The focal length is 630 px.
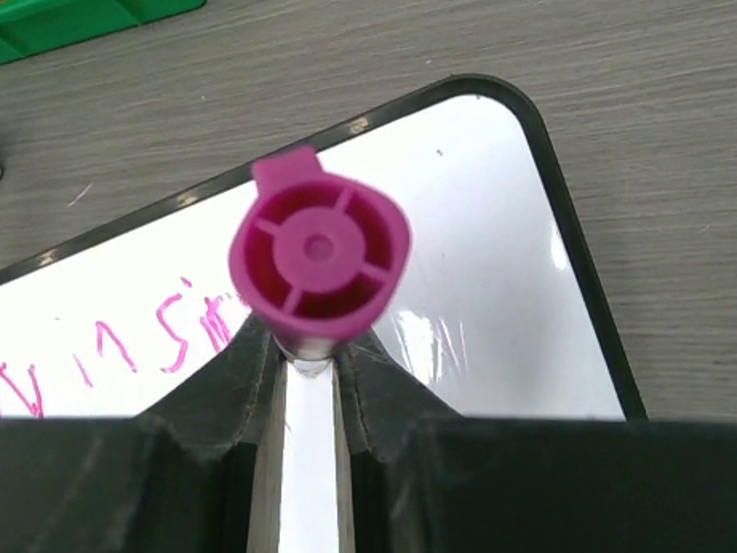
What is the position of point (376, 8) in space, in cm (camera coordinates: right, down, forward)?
(0.5, -16.0, 36.6)

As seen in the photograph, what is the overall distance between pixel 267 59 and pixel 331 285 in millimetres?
361

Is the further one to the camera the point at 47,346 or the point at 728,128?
the point at 728,128

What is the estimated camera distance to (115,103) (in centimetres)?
43.3

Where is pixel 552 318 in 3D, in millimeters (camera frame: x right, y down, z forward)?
(51, 12, 180)

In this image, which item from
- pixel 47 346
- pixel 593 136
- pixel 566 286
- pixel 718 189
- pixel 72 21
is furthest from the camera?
pixel 72 21

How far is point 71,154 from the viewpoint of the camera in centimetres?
43.6

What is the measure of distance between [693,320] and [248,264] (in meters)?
0.249

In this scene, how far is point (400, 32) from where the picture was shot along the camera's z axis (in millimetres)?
355

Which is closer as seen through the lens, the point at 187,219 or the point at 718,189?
the point at 187,219

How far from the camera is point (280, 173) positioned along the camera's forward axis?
0.062 meters

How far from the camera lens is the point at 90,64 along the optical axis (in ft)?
1.495

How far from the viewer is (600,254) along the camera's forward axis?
0.283 metres

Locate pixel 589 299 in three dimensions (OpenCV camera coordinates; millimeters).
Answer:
(61, 6, 178)

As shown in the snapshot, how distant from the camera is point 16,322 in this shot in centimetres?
22.7

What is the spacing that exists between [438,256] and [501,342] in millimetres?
31

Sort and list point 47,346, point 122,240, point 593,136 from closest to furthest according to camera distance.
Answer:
point 122,240, point 47,346, point 593,136

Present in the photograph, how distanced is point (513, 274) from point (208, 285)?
0.314ft

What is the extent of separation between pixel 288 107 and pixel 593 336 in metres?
0.251

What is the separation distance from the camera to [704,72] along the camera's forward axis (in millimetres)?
286

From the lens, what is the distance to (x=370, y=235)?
0.062m

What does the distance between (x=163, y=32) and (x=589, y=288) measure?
0.375 metres

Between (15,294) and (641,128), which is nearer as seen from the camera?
(15,294)
